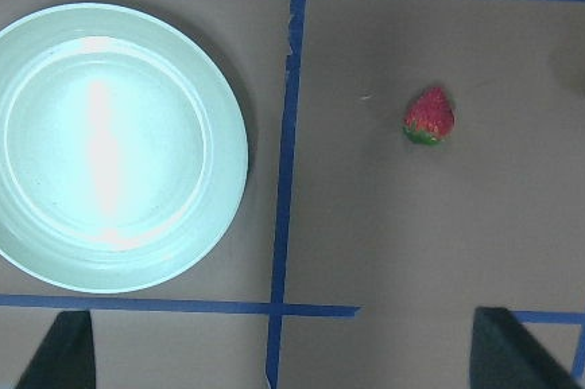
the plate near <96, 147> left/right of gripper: left
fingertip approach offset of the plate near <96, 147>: 274 millimeters
